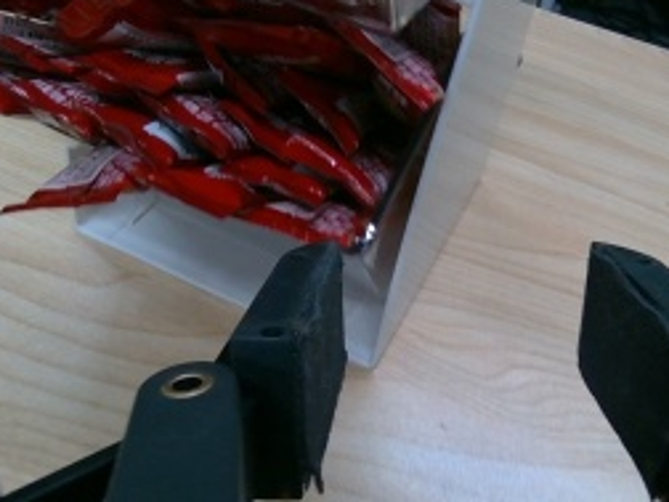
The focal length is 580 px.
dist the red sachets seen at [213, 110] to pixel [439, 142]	5.9 centimeters
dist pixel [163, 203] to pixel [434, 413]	14.6 centimeters
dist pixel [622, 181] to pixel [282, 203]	22.1 centimeters
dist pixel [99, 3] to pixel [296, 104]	5.0 centimeters
